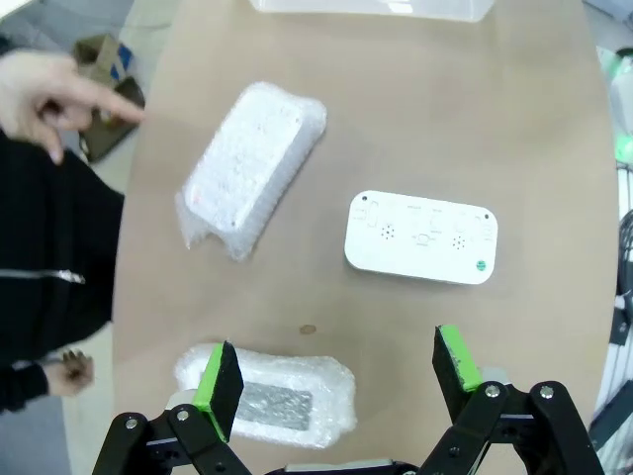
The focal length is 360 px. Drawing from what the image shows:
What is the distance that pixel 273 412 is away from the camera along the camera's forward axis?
0.302 metres

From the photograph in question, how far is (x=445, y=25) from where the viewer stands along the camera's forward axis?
1.195 feet

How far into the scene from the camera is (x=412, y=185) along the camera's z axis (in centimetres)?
35.4

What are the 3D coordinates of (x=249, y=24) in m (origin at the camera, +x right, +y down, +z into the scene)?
(-0.085, -0.277, 0.396)

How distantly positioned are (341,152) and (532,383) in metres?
0.328

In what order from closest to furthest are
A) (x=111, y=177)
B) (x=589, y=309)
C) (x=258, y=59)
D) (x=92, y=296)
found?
(x=589, y=309) → (x=258, y=59) → (x=92, y=296) → (x=111, y=177)

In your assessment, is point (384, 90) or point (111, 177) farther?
point (111, 177)

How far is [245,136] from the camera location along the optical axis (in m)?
0.325

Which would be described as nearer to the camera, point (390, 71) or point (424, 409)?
point (424, 409)

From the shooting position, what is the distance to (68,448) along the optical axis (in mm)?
1273

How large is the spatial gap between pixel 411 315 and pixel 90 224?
47.7 cm

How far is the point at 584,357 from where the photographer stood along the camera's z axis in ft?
1.023

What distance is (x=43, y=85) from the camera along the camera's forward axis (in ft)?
0.742

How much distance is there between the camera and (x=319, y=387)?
29.9 centimetres

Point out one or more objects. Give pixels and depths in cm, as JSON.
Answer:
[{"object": "bare white clock", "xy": [419, 237], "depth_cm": 30.2}]

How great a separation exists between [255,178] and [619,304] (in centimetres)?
58.1

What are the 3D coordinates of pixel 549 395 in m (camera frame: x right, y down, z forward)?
(0.069, 0.046, 0.083)

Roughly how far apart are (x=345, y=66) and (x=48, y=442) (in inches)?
84.18
